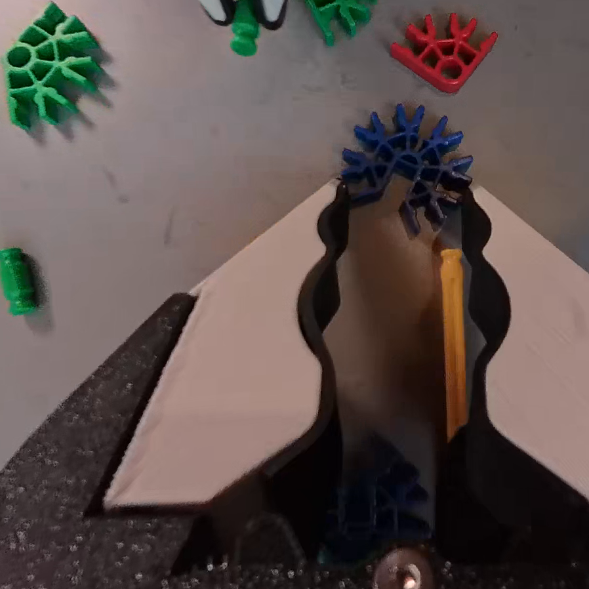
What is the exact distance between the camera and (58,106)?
0.168 m

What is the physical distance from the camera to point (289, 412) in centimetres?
7.8

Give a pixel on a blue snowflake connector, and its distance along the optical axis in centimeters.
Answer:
(407, 155), 14.4 centimeters

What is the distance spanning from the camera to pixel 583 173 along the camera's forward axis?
14.3cm

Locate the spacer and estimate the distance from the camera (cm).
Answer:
(245,29), 12.6 cm

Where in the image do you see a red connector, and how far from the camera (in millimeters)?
(443, 52), 152 millimeters

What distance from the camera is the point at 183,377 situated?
0.283ft

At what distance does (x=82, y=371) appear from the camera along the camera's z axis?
16.0cm

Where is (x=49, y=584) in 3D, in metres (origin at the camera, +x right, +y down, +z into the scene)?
(-0.024, 0.029, 0.065)

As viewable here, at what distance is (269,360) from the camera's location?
86 millimetres

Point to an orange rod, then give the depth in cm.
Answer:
(451, 338), 14.1 cm

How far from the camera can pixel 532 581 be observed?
0.167 feet

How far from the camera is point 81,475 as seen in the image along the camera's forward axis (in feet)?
0.249
